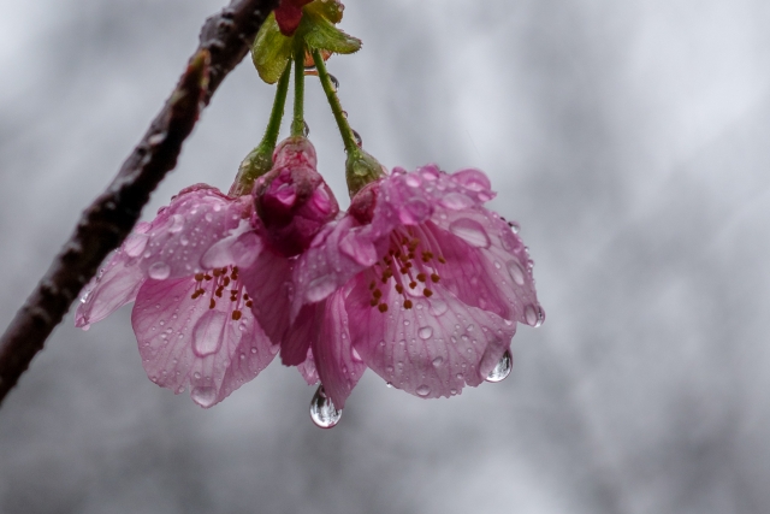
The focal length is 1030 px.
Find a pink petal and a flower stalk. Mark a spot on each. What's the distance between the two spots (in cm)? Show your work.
Pink petal: pixel (426, 340), depth ≈ 11.9 cm
Flower stalk: pixel (265, 146), depth ≈ 12.2 cm
Offset across the image ≈ 3.0 cm
Depth offset = 12.2 - 11.9 = 0.3 cm
Distance = sqrt(offset across the image^2 + depth offset^2) = sqrt(3.0^2 + 0.3^2) = 3.0 cm
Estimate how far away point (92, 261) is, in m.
0.074
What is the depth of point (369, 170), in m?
0.118
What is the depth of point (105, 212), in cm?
7.5
